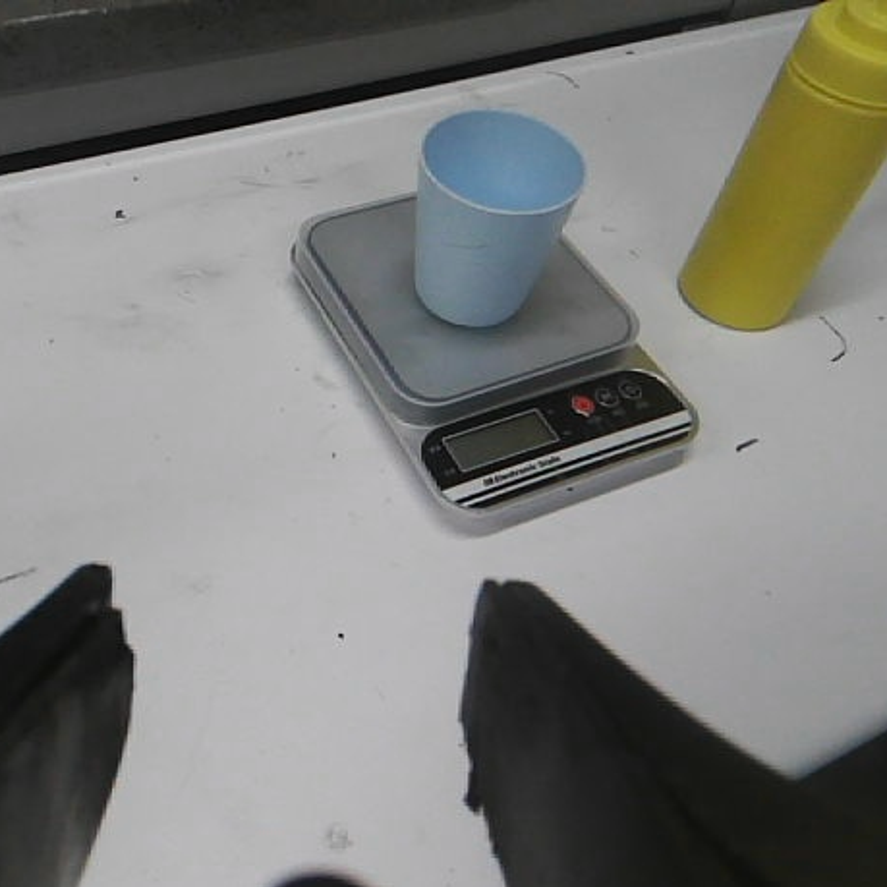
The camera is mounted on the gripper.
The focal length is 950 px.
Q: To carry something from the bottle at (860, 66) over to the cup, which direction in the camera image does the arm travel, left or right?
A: left
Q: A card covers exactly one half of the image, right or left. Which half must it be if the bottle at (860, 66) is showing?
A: left
